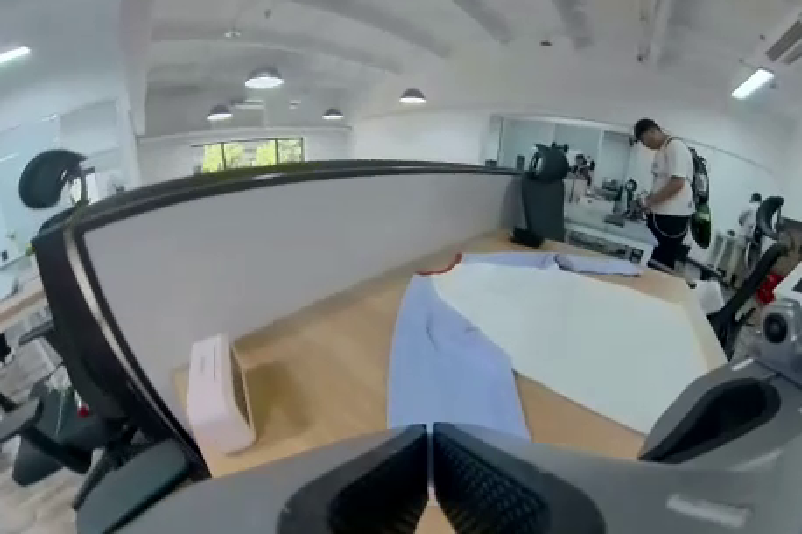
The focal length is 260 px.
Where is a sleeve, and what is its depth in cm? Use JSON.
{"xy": [449, 363], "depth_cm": 37.6}
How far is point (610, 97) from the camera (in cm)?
354.9
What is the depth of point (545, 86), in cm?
411.4
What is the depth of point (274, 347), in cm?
38.7
